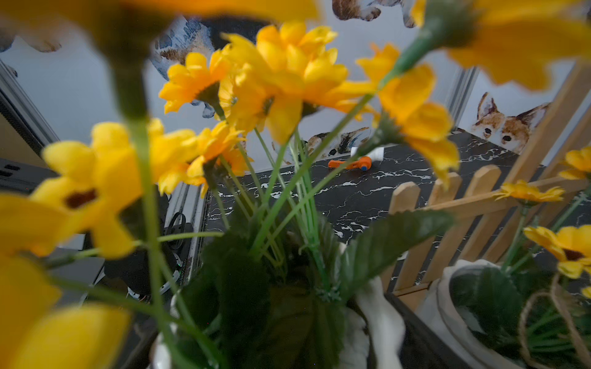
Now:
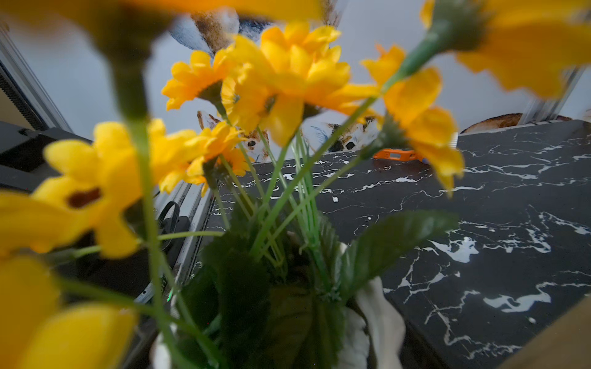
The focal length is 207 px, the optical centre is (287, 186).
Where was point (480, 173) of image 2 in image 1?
[397, 176]
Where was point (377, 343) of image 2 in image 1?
on the gripper
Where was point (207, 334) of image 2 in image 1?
on the gripper
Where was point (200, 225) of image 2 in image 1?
[201, 229]
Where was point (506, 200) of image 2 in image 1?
hidden
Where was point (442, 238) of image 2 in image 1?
[367, 222]
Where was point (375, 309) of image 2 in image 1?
on the gripper
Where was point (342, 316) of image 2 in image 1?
on the gripper
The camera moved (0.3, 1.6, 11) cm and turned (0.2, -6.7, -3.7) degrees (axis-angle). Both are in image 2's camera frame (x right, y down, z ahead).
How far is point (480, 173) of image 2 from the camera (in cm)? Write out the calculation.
Same point in image 1: (397, 176)
Lens distortion: small
Without the rotation = (397, 176) rotated by (-0.2, 6.7, 3.7) degrees = (431, 184)
Shift in x = 431 - 480 = -49 px
Pixels from centre = 431 - 287 = 144 px
Depth = (focal length * move right - pixels from centre * move ahead) / shift = (207 * 0.3 - 144 * 11) / (-49) = (62.1 - 1584) / (-49) = -1521.9 / (-49) = 31.1 cm
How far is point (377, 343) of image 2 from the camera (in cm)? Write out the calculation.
Same point in image 1: it moves with the camera, so can't triangulate
Depth ~ 6.7 cm
